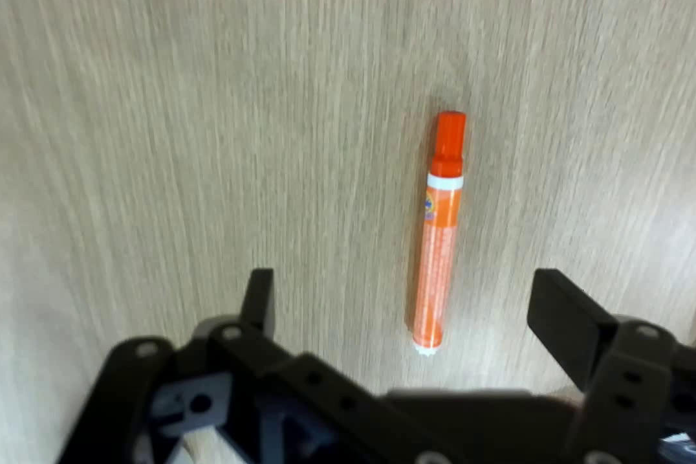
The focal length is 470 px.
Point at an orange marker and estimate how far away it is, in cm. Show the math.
Position in the image: (444, 183)
Edges: (423, 231), (455, 235)
Apparent size = √((455 − 423)² + (235 − 231)²) = 32 px
True size ≈ 1.5 cm
Distance from the camera = focal length × true size ÷ apparent size = 470 × 1.5 ÷ 32 = 22.0 cm
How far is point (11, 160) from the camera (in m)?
0.221
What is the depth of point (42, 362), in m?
0.280
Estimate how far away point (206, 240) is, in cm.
24.0
